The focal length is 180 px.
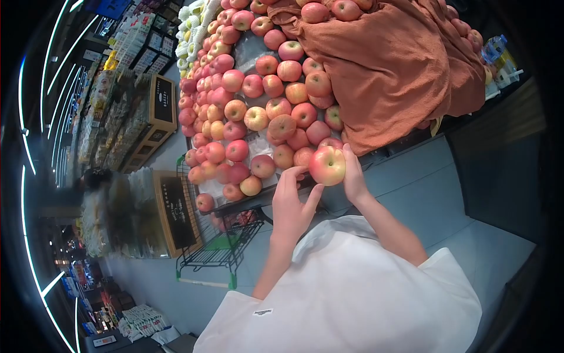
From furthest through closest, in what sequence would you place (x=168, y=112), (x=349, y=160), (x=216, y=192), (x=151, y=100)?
1. (x=168, y=112)
2. (x=151, y=100)
3. (x=216, y=192)
4. (x=349, y=160)

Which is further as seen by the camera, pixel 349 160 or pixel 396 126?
pixel 396 126

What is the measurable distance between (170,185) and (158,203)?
25.9 cm

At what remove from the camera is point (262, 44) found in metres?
0.503

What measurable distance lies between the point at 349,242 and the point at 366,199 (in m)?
0.105

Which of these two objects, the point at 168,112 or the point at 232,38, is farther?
the point at 168,112

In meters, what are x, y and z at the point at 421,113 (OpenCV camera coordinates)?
(0.372, -0.157, 0.328)

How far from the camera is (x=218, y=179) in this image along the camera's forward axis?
0.632 m

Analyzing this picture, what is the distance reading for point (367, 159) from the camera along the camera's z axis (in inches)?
22.22

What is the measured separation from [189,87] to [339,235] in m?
0.825

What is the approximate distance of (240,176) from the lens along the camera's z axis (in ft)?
1.953

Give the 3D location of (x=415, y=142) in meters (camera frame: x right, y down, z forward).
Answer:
(0.505, -0.120, 0.500)

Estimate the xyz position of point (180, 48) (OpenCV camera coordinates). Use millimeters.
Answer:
(-522, -691, 702)

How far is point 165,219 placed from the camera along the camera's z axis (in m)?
1.498

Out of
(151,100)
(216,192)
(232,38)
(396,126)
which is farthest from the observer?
(151,100)

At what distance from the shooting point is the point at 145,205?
143.0cm

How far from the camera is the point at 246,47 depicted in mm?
521

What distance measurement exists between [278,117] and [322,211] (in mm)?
955

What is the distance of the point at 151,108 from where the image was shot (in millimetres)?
1709

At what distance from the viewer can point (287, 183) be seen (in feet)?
1.111

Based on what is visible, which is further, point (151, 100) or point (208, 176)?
point (151, 100)

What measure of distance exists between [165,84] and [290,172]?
8.538 feet

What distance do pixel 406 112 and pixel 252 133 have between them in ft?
1.658
